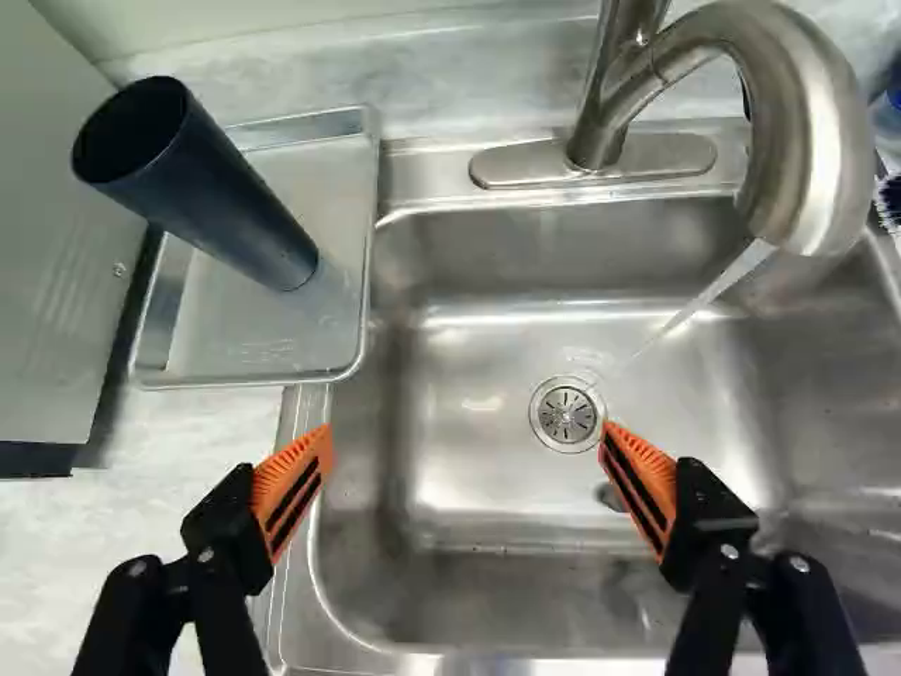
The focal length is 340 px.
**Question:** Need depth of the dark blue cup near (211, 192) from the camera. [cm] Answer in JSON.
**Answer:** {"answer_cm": 22.8}

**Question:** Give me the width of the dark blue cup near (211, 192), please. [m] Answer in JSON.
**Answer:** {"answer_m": 0.078}

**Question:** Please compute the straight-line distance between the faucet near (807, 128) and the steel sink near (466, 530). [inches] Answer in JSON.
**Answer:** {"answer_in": 18.7}

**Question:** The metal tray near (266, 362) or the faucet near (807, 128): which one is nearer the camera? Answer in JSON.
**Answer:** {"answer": "faucet"}

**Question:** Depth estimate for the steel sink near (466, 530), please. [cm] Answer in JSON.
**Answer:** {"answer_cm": 44.9}

